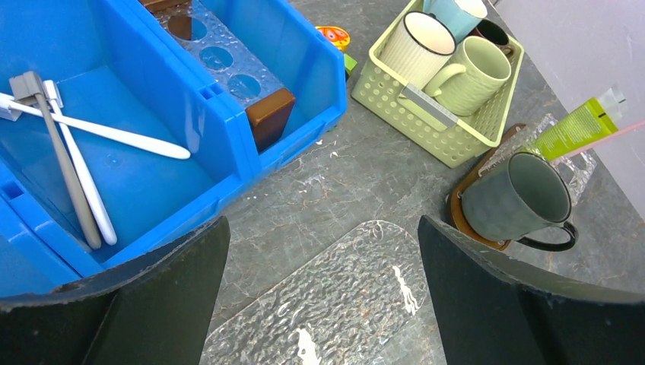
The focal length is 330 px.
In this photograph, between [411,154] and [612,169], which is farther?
[612,169]

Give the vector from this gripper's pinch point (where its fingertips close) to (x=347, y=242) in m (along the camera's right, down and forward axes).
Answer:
(0.025, 0.049, 0.233)

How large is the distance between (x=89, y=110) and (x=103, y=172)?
7.6 cm

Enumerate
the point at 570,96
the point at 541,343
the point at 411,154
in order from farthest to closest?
the point at 570,96 → the point at 411,154 → the point at 541,343

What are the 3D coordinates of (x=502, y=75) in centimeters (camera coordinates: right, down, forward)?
(27.4, -17.0, 51.2)

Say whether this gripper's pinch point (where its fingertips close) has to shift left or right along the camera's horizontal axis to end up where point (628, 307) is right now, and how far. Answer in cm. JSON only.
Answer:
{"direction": "right", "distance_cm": 4.5}

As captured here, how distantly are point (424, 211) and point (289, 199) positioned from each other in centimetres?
18.5

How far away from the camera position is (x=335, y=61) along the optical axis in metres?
0.354

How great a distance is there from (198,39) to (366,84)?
0.713 feet

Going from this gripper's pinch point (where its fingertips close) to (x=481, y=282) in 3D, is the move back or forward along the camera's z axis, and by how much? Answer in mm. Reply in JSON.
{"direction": "back", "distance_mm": 60}

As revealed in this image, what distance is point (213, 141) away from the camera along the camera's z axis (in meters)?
0.301

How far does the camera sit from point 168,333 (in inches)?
3.59

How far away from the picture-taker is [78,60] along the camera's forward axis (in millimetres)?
343

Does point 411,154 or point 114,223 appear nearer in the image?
point 114,223

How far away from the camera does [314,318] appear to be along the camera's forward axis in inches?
13.07

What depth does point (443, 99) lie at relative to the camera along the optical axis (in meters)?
0.539

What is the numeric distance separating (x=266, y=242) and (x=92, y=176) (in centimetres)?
18.1

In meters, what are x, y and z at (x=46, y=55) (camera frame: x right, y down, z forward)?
(-0.273, -0.125, 0.316)

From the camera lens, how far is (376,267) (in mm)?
381

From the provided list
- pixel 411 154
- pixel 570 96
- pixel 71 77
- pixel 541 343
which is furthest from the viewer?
pixel 570 96

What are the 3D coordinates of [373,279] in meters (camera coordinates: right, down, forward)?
(0.051, 0.109, 0.373)

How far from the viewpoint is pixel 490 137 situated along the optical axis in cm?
44.8

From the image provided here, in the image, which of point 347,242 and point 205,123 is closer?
point 205,123

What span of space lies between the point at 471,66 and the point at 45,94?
1.707ft

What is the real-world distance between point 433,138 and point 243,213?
28.0 cm

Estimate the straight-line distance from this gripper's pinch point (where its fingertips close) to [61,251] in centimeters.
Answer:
17.7

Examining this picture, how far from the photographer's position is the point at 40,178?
0.299 meters
